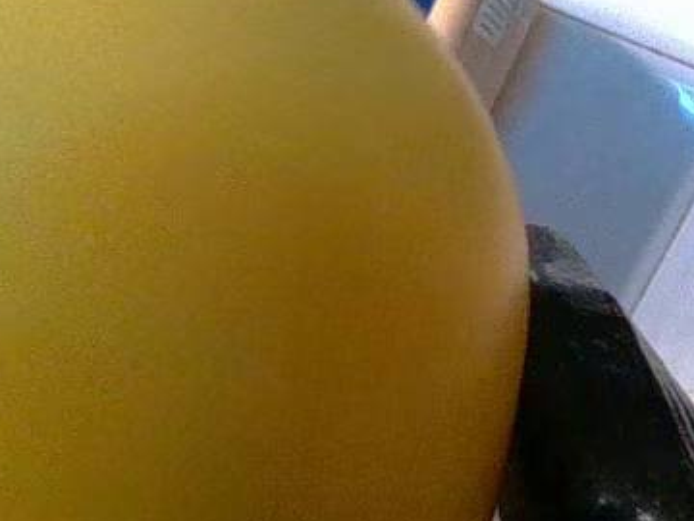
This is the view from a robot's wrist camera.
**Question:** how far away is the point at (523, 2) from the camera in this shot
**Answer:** 0.309m

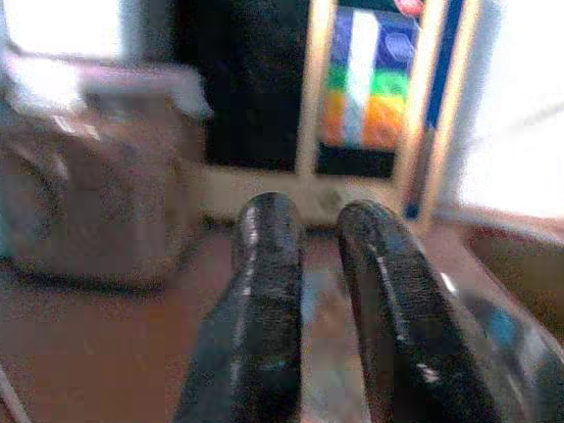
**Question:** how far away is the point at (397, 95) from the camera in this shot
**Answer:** 0.323m

